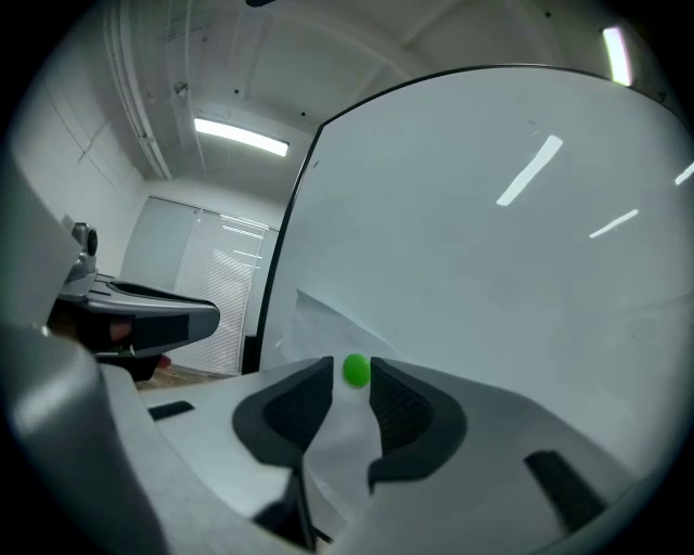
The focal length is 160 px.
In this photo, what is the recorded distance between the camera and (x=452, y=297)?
0.12 m

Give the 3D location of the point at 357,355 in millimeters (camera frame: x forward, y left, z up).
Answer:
(149, -8, -75)

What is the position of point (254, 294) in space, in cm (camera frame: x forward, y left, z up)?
(245.7, 154.3, -28.3)

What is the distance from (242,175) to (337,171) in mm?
3228

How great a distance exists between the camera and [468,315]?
0.354ft

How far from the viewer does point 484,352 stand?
3.71 inches

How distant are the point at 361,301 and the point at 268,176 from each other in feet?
11.10

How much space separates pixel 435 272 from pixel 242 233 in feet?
9.82

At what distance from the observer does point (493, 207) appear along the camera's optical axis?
4.38 inches

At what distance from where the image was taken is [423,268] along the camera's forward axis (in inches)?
5.48

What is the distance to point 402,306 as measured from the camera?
14.2cm

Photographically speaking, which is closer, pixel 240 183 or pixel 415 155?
pixel 415 155

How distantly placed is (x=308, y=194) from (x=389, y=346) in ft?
0.95

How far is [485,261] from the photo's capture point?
0.359ft

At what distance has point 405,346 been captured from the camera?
0.13 meters

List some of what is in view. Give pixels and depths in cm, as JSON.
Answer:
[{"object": "magnet", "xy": [356, 371], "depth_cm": 14.1}]

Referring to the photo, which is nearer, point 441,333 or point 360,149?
point 441,333

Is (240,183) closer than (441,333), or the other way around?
(441,333)
